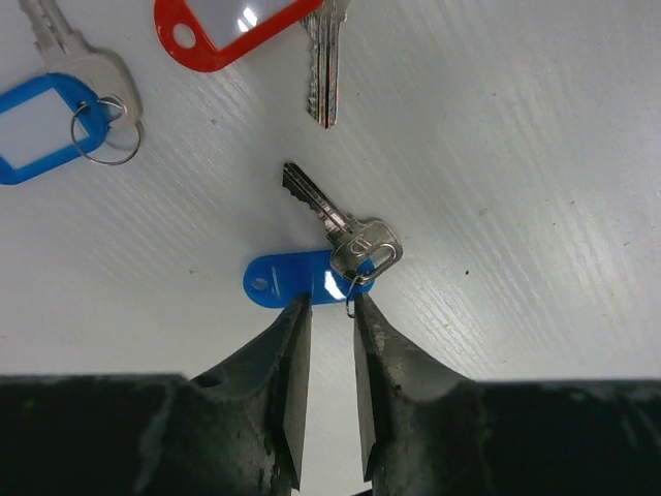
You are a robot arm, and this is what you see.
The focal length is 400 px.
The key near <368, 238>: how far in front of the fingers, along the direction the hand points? About 10 millimeters along the axis.
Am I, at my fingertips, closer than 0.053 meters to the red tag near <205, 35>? No
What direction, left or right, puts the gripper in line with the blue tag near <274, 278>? Going by the photo, left.
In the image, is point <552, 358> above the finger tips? No.
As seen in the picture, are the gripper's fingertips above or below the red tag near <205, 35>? The gripper's fingertips appear below the red tag near <205, 35> in the picture.
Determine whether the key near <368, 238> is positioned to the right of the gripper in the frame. Yes
